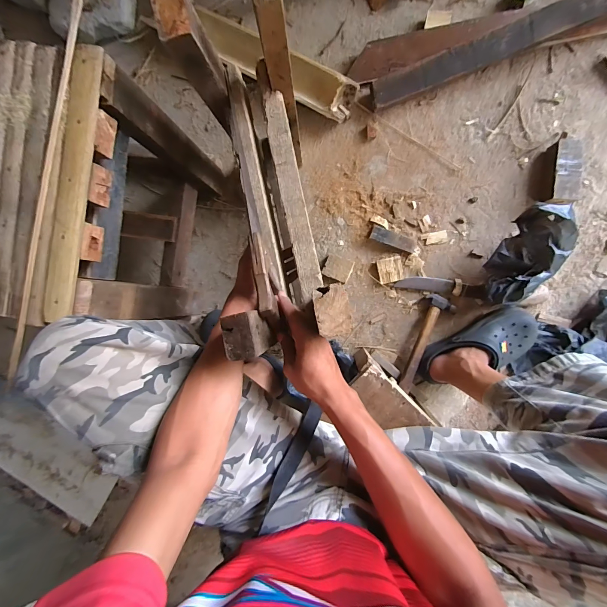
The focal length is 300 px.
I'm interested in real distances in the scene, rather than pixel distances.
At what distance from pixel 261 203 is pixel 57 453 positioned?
0.91 meters

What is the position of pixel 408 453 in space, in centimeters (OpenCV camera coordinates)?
(14.8, 21.3, 42.6)

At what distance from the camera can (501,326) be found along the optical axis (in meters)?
0.67

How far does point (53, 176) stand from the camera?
0.41 meters

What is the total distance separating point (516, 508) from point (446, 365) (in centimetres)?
33.1

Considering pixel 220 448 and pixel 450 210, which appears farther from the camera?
pixel 450 210

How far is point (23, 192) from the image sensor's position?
1.351ft

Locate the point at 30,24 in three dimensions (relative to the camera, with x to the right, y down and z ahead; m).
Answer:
(-0.764, -0.782, 0.841)

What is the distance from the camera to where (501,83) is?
2.341 feet

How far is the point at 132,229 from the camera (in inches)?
25.89

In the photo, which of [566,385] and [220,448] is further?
[566,385]

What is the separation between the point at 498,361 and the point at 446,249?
0.28 m

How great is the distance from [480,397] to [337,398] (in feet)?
1.12

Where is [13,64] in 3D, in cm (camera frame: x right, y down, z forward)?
(-40.3, -33.2, 41.8)

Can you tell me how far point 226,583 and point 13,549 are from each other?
2.969 feet

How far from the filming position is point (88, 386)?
1.104ft

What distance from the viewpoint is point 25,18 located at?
841 millimetres

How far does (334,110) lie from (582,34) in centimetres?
56.9

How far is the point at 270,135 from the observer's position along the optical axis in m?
0.49

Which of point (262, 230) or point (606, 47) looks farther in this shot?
point (606, 47)

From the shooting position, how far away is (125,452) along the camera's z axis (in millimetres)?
347

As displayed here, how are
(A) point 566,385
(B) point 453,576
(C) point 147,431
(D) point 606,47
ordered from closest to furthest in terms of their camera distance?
(B) point 453,576
(C) point 147,431
(A) point 566,385
(D) point 606,47

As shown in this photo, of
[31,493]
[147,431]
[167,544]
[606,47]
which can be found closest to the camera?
[167,544]
